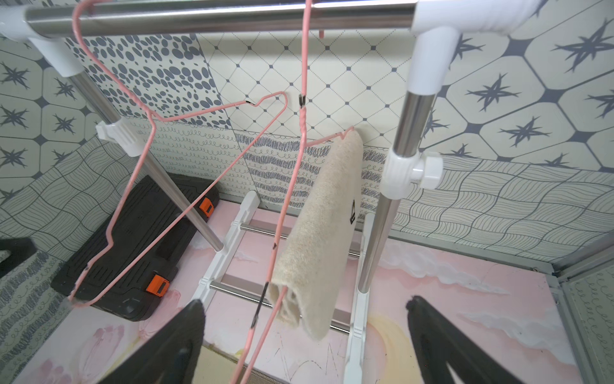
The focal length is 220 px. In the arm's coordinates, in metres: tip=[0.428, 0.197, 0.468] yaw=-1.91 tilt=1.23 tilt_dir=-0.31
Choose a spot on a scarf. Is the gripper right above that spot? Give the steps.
Scarf: at (322, 233)
Where the gripper would land: below the picture
Gap right in the picture ≈ 0.009 m
Gap up in the picture ≈ 0.122 m
Picture right, in the arm's axes = (cos(yaw), sin(yaw)) = (cos(-1.91), sin(-1.91)) = (-0.333, -0.943)
Picture up, in the arm's axes = (-sin(yaw), cos(yaw)) = (0.943, -0.333)
Move = gap right × picture right + gap up × picture up = 0.009 × (-0.333, -0.943) + 0.122 × (0.943, -0.333) = (0.112, -0.049) m
Goal = tip + move = (0.428, 0.197) + (0.112, -0.049) = (0.540, 0.148) m
Distance to move = √(0.112² + (-0.049)²) = 0.122 m
Lined up (within 0.02 m)? 0.122 ≥ 0.02, so no
